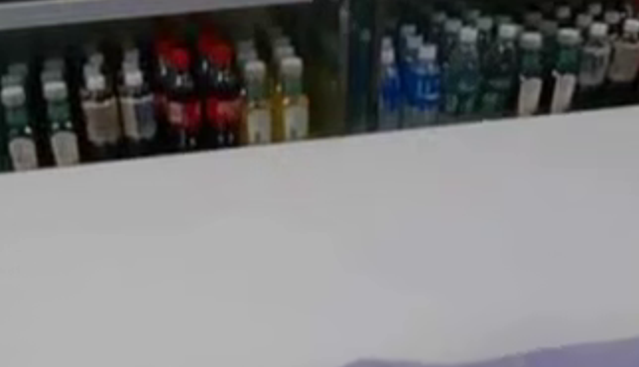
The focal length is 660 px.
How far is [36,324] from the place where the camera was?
255 mm

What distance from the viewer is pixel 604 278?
0.295m

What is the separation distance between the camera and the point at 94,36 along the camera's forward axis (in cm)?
129.8

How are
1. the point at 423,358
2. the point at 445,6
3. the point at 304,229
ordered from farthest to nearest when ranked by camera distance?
the point at 445,6 → the point at 304,229 → the point at 423,358

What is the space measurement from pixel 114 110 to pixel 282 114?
311mm

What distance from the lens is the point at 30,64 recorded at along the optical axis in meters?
1.230

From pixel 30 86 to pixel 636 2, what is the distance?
1246 millimetres

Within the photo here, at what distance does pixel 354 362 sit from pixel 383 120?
1078 millimetres

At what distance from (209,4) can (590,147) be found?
83.1 centimetres

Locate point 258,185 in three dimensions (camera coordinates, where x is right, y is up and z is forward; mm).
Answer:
(-34, -1, 358)

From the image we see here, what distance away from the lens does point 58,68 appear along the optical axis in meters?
1.207

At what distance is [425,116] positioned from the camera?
132.2 centimetres

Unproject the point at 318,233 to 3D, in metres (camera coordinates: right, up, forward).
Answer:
(-0.001, -0.024, 0.320)

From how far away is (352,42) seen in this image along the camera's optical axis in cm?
113.7

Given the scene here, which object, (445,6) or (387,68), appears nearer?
(387,68)

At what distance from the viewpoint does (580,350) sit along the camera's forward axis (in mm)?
254

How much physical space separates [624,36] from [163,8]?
920 mm

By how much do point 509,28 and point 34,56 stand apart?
920mm

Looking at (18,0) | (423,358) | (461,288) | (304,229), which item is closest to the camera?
(423,358)

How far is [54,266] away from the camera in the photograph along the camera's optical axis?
28.8cm

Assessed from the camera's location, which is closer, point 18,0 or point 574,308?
point 574,308

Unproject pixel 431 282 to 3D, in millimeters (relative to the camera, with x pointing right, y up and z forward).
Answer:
(48, -43, 288)

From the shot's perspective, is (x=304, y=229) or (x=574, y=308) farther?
(x=304, y=229)
